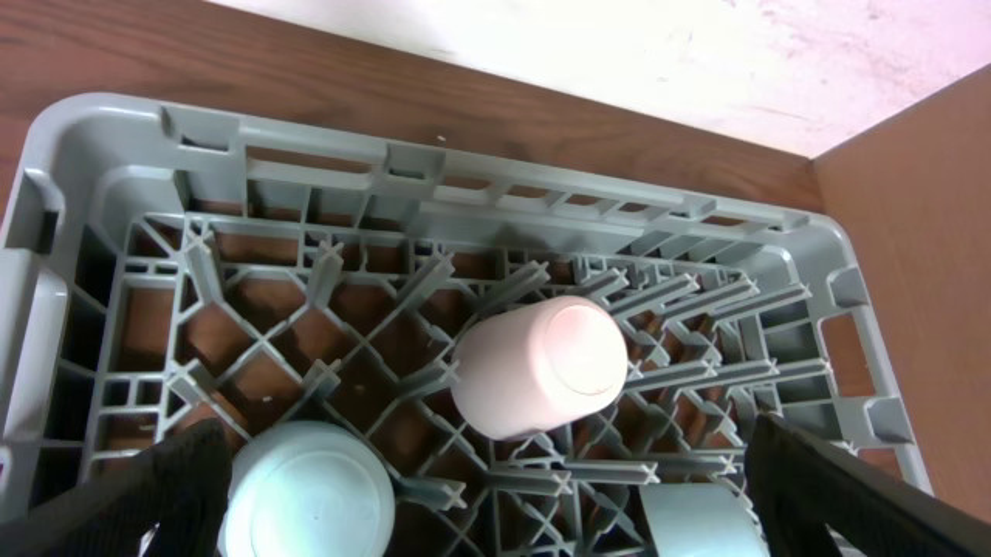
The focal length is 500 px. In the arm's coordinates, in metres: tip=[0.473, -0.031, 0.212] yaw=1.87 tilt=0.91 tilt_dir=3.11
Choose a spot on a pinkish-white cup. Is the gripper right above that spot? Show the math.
Pinkish-white cup: pixel (541, 364)
Spot straight below the gripper: (379, 475)
Offset right in the image ≈ 0.069 m
Offset up in the image ≈ 0.049 m
Image right, in the arm's axes = (cos(yaw), sin(yaw)) = (cos(1.87), sin(1.87)) = (-0.295, 0.956)
Image up, in the arm's axes = (-sin(yaw), cos(yaw)) = (-0.956, -0.295)
Move = offset right × image right + offset up × image up = 0.069 × (-0.295, 0.956) + 0.049 × (-0.956, -0.295) = (-0.067, 0.052) m
New position = tip + move = (0.473, -0.031) + (-0.067, 0.052) = (0.406, 0.021) m
Length of the move = √((-0.067)² + 0.052²) = 0.085 m
Lined up (within 0.02 m)? 0.085 ≥ 0.02, so no
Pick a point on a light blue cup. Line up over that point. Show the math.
Light blue cup: pixel (310, 495)
Spot straight below the gripper: (379, 475)
Offset right in the image ≈ -0.023 m
Offset up in the image ≈ -0.007 m
Image right, in the arm's axes = (cos(yaw), sin(yaw)) = (cos(1.87), sin(1.87)) = (-0.295, 0.956)
Image up, in the arm's axes = (-sin(yaw), cos(yaw)) = (-0.956, -0.295)
Move = offset right × image right + offset up × image up = -0.023 × (-0.295, 0.956) + (-0.007) × (-0.956, -0.295) = (0.013, -0.020) m
New position = tip + move = (0.473, -0.031) + (0.013, -0.020) = (0.486, -0.051) m
Length of the move = √(0.013² + (-0.020)²) = 0.024 m
Lined up already (within 0.02 m)? 0.024 ≥ 0.02, so no
